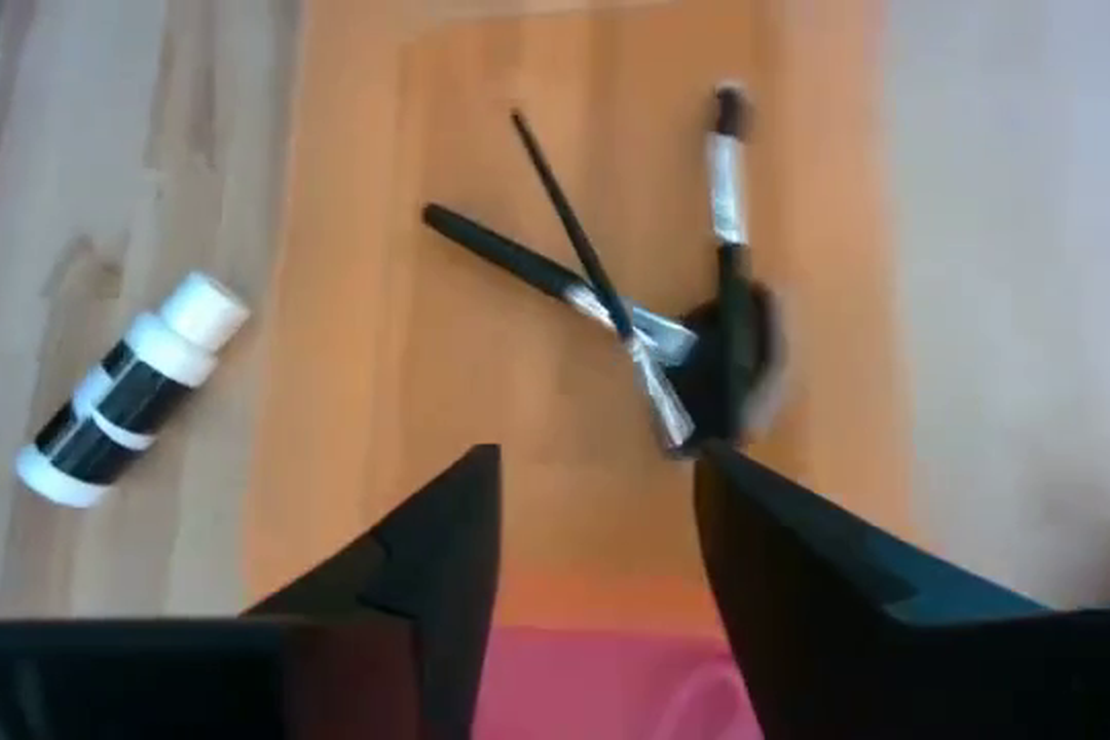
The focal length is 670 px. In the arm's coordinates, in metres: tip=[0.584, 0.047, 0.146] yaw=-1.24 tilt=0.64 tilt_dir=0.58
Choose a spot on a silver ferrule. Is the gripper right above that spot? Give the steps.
Silver ferrule: pixel (671, 418)
Going straight down, the gripper lands at: (648, 514)
Error right in the image ≈ 0.010 m
Error up in the image ≈ 0.035 m
Image right, in the arm's axes = (cos(yaw), sin(yaw)) = (cos(-1.24), sin(-1.24)) = (0.325, -0.946)
Image up, in the arm's axes = (-sin(yaw), cos(yaw)) = (0.946, 0.325)
Move = error right * image right + error up * image up = 0.010 * (0.325, -0.946) + 0.035 * (0.946, 0.325) = (0.036, 0.002) m
Goal = tip + move = (0.584, 0.047) + (0.036, 0.002) = (0.620, 0.049) m
Length of the move = sqrt(0.036^2 + 0.002^2) = 0.036 m
Lined up (within 0.02 m)? 0.036 >= 0.02, so no
